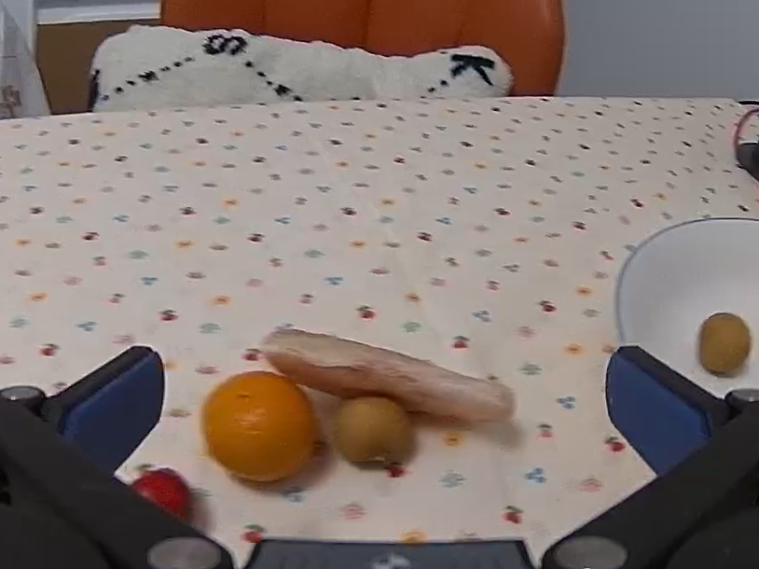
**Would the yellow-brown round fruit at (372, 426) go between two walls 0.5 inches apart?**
No.

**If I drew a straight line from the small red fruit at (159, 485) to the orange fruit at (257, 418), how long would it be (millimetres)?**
39 millimetres.

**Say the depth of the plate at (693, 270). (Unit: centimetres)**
31.4 centimetres.

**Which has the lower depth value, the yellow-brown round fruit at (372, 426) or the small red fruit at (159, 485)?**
The small red fruit.

